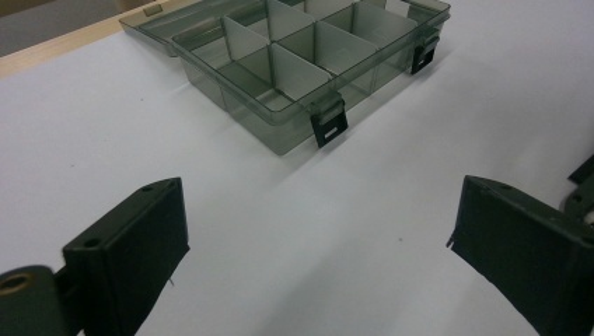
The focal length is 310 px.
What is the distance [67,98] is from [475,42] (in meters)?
0.390

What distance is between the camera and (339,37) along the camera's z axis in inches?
9.24

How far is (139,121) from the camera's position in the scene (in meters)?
0.242

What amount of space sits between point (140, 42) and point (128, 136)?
0.144m

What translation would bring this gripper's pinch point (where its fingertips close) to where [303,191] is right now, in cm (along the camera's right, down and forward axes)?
(-0.6, 0.7, 8.2)

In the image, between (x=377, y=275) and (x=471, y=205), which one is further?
(x=377, y=275)

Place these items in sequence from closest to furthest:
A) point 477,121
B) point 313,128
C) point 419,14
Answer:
point 313,128, point 477,121, point 419,14

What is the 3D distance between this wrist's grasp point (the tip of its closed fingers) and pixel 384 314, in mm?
81

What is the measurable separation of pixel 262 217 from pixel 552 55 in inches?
12.53

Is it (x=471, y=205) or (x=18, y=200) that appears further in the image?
(x=18, y=200)

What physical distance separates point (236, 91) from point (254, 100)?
19 mm

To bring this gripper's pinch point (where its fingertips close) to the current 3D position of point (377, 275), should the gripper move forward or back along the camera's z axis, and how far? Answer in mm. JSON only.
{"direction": "forward", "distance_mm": 47}

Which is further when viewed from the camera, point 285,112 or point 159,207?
point 285,112

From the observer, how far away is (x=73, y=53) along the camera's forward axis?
0.308 metres

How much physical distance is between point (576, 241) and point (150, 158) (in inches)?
8.84

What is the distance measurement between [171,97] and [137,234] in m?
0.220

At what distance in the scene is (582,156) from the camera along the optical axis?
0.686 feet

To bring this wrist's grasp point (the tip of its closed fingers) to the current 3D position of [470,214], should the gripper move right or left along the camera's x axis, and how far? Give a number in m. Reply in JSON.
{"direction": "right", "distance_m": 0.042}

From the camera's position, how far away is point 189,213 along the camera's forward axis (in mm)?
187

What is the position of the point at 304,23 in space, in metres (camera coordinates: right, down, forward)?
(0.006, -0.123, 0.257)

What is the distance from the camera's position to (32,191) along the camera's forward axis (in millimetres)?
201

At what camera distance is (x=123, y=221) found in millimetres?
65

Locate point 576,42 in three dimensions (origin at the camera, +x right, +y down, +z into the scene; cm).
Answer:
(27.9, -12.6, 30.3)

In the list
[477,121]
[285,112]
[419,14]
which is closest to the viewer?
[285,112]

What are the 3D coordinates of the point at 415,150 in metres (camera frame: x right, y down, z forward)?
(0.084, -0.013, 0.215)

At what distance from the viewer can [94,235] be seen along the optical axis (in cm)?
6.1

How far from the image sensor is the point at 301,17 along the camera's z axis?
0.257 meters
